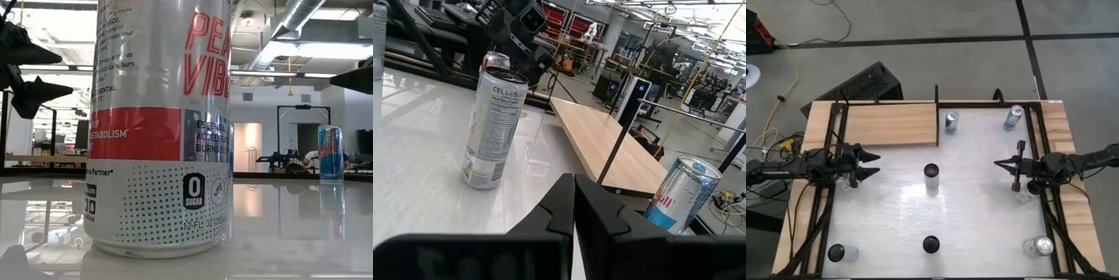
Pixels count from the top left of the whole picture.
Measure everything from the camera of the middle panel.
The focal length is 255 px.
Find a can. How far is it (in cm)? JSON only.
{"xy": [494, 128], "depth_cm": 30.3}
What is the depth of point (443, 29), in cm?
126.9
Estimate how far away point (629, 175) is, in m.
0.428
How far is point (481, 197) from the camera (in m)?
0.325
